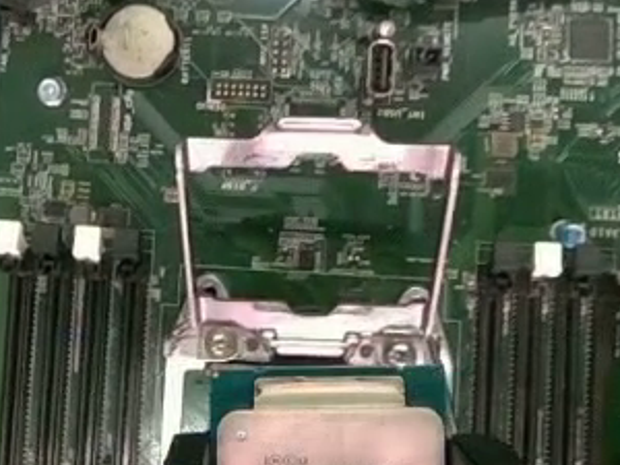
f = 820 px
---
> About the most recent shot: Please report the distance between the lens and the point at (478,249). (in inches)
8.8
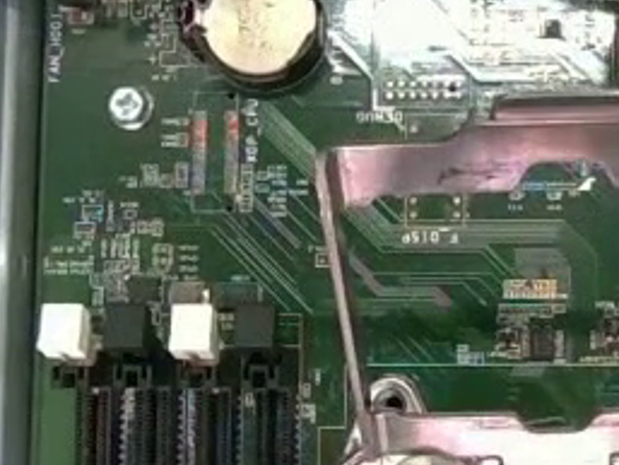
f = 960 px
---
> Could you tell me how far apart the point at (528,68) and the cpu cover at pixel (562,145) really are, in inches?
0.6
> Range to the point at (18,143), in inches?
7.0
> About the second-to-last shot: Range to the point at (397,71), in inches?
8.6
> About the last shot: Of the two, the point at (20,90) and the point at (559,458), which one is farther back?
point at (20,90)
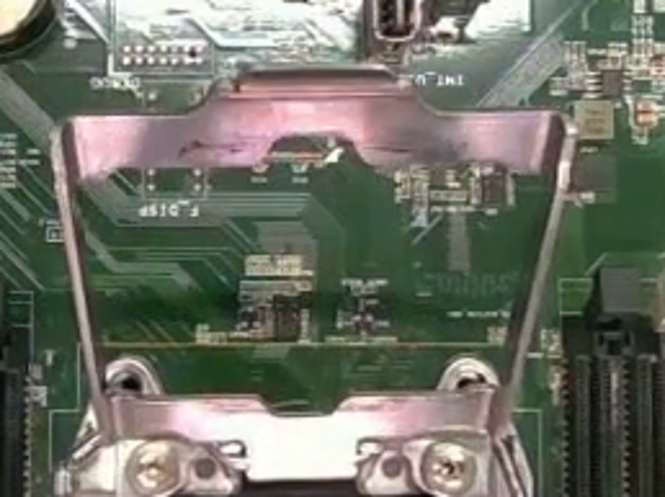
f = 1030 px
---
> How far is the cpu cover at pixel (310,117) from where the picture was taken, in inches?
6.7
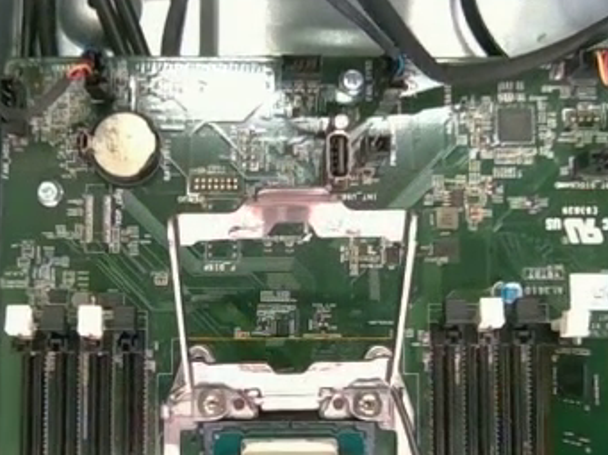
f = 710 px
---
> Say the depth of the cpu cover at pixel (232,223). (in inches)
6.8
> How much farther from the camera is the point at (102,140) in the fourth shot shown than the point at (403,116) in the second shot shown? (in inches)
1.8
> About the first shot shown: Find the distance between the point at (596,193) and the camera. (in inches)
8.8
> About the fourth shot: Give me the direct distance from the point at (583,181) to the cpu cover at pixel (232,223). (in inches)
4.7
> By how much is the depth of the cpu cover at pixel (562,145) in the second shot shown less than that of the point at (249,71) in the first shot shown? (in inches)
2.4
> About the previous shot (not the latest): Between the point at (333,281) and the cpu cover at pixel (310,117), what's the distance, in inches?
1.1
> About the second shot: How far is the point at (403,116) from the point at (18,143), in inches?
2.6
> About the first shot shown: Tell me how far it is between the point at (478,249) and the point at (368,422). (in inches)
3.0
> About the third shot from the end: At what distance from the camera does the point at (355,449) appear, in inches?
6.4
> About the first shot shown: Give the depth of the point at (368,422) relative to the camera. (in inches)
6.3
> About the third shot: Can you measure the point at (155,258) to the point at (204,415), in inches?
1.1
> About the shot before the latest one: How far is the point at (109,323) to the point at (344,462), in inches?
1.7
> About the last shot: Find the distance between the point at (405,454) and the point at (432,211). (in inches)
2.9
